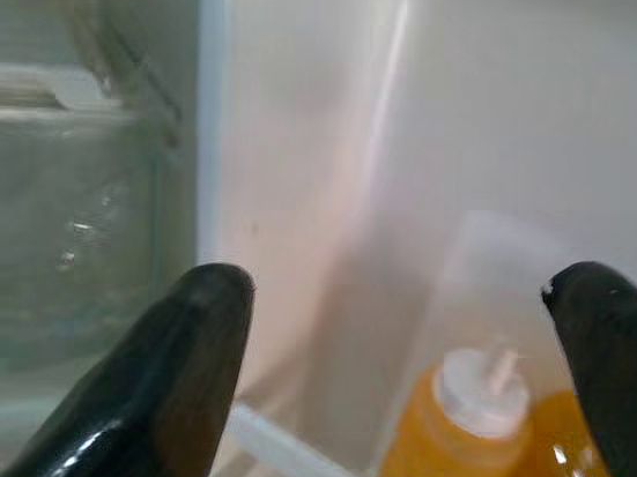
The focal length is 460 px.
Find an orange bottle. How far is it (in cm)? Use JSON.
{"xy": [457, 475], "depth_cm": 16.8}
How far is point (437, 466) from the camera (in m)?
0.171
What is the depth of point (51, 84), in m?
0.277
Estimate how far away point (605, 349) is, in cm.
8.0
